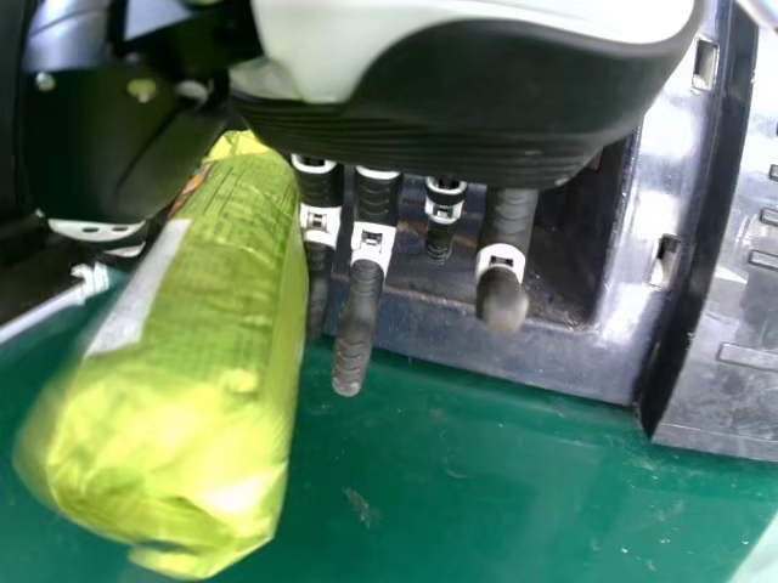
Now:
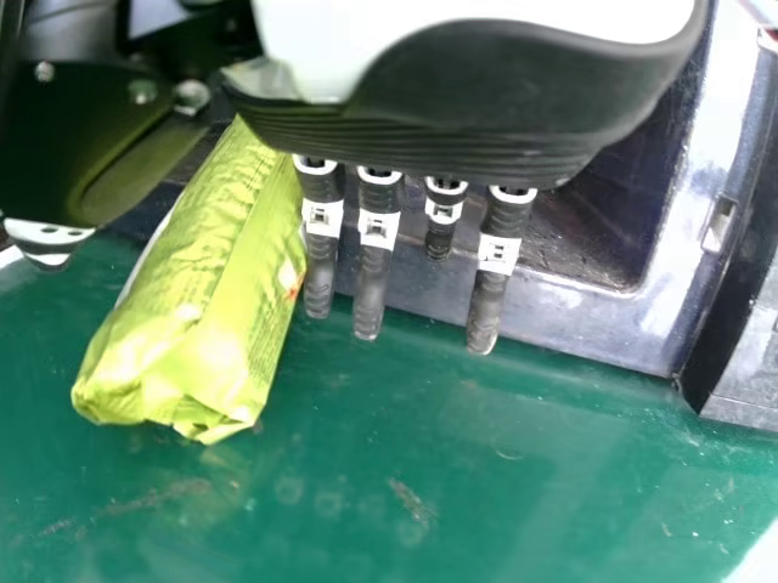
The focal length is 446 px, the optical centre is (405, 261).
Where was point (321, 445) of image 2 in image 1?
[298, 458]
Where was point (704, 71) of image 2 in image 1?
[640, 119]
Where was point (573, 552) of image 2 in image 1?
[495, 554]
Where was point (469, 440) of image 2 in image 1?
[423, 458]
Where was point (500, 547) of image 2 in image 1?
[430, 544]
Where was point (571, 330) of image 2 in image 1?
[531, 364]
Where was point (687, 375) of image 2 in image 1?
[644, 404]
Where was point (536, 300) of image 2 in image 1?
[497, 338]
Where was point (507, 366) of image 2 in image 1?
[471, 396]
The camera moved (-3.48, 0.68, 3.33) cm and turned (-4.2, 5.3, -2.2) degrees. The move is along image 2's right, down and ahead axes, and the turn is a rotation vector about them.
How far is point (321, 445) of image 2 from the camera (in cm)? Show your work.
Match in image 1: (298, 458)
Lens distortion: too large to triangulate
Depth by eye: about 13.5 cm
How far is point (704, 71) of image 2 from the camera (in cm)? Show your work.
Match in image 1: (640, 119)
Lens distortion: too large to triangulate
Depth by eye: about 15.4 cm
